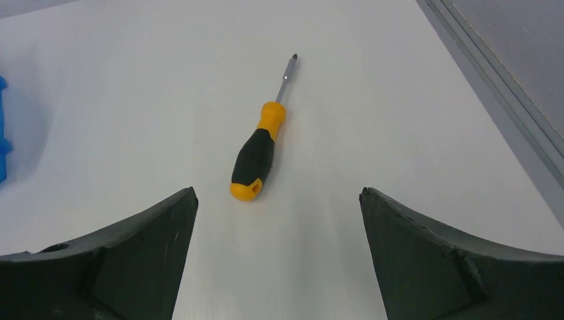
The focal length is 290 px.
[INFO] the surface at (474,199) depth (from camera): 9.9 in
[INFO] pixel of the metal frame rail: (494,87)
